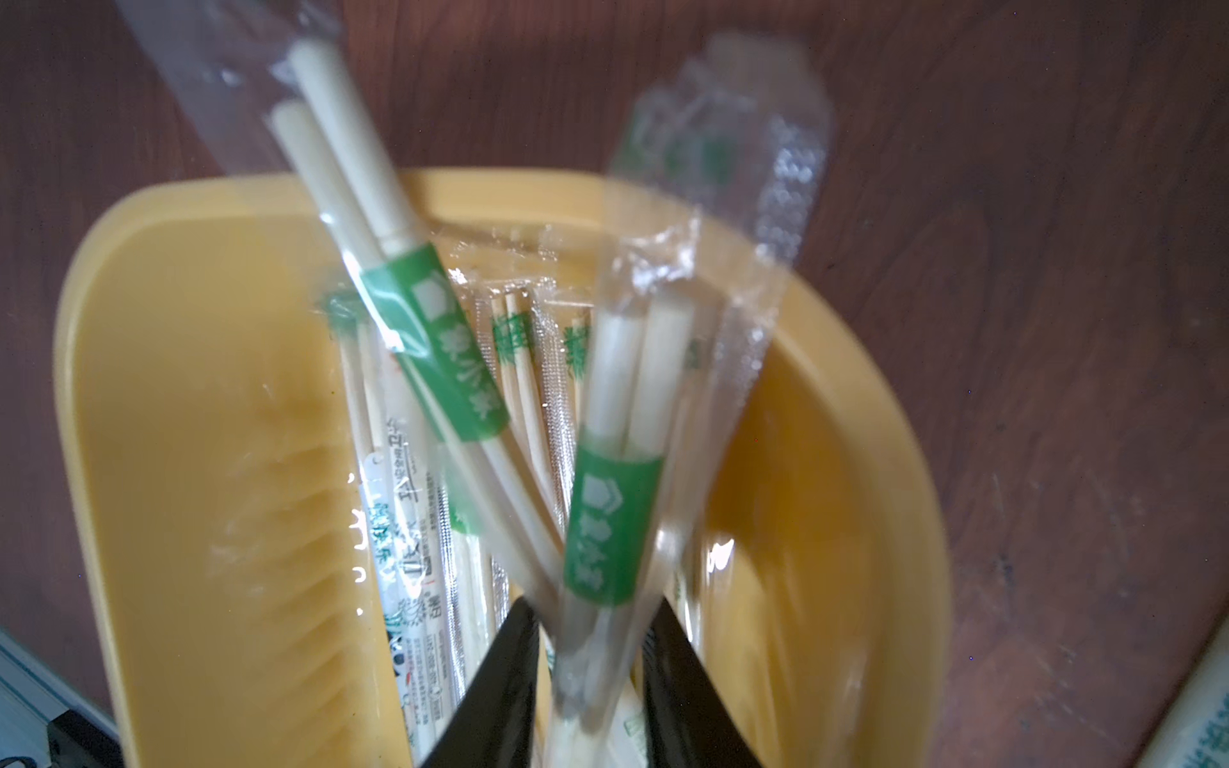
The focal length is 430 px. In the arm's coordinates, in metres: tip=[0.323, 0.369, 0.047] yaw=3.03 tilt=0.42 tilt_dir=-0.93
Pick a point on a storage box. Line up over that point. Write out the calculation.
Storage box: at (168, 398)
Where the gripper would land: (601, 625)
Gap right in the picture ≈ -0.103 m
Gap up in the picture ≈ 0.045 m
Picture right, in the arm's axes = (cos(yaw), sin(yaw)) = (cos(3.03), sin(3.03)) = (-0.994, 0.111)
Picture up, in the arm's axes = (-sin(yaw), cos(yaw)) = (-0.111, -0.994)
Move = gap right * picture right + gap up * picture up = -0.103 * (-0.994, 0.111) + 0.045 * (-0.111, -0.994) = (0.097, -0.056) m
Target = tip + move = (0.323, 0.369) + (0.097, -0.056) = (0.420, 0.313) m
Distance to move = sqrt(0.097^2 + (-0.056)^2) = 0.112 m
Lined up before the move (within 0.02 m)? 0.112 >= 0.02, so no
